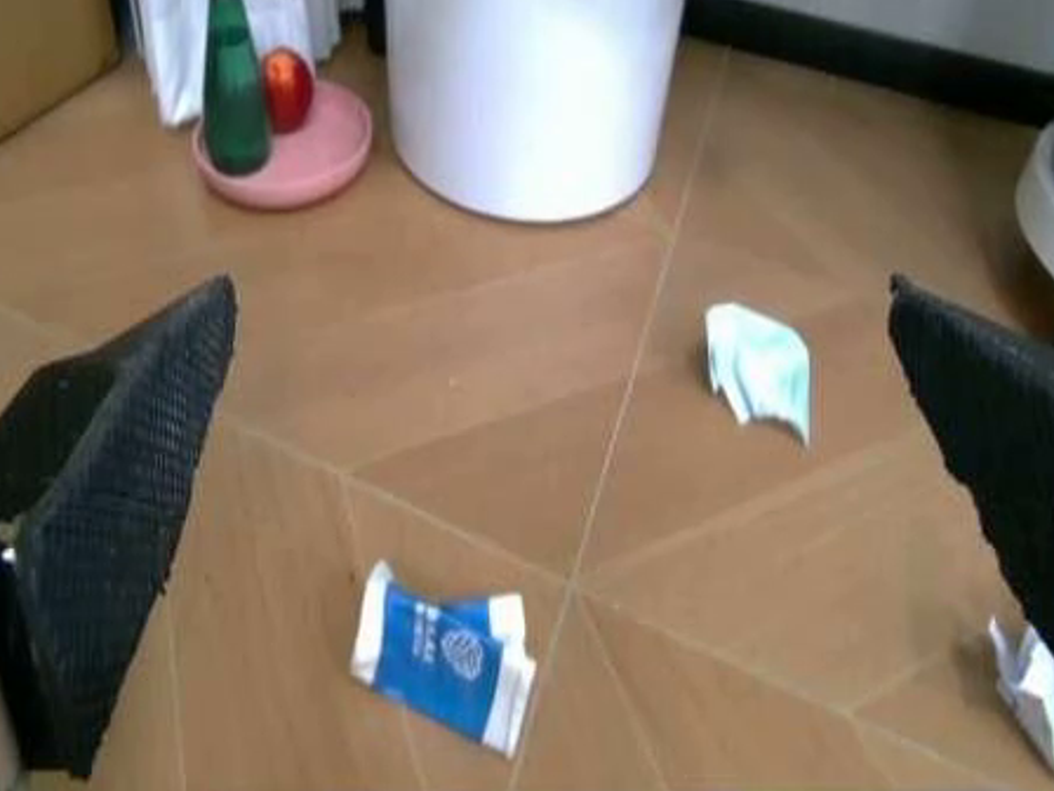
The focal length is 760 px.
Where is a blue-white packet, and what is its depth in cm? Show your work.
Pixel: (452, 660)
Endpoints: (358, 637), (533, 681)
Size in pixels = √((533 − 358)² + (681 − 637)²) = 180 px
Real size ≈ 11.5 cm
Depth = focal length × real size ÷ size in pixels = 760 × 11.5 ÷ 180 = 48.6 cm
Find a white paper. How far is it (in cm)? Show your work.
Pixel: (756, 354)
Endpoints: (708, 376), (807, 372)
Size in pixels = √((807 − 708)² + (376 − 372)²) = 99 px
Real size ≈ 9.5 cm
Depth = focal length × real size ÷ size in pixels = 760 × 9.5 ÷ 99 = 72.9 cm
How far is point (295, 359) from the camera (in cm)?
71.4
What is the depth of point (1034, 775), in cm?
50.2
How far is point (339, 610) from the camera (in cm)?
55.6
